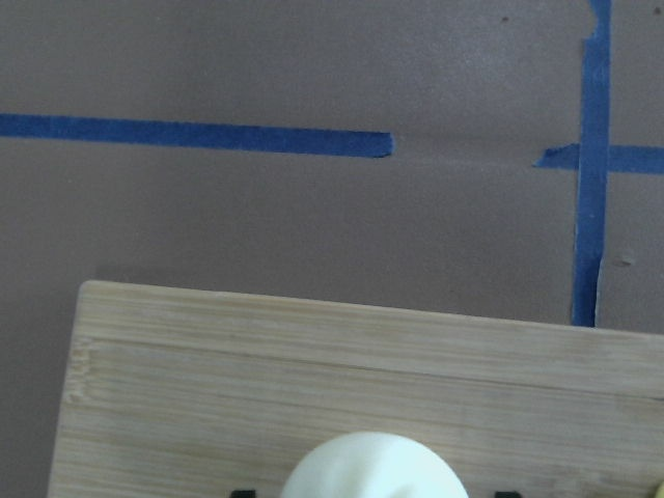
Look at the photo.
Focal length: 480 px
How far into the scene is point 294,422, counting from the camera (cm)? 15.3 cm
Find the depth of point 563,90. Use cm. 17.5 cm
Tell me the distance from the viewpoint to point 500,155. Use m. 0.175 m
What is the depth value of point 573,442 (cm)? 14.6 cm
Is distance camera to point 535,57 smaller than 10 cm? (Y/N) N
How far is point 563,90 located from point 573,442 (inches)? 4.8 in
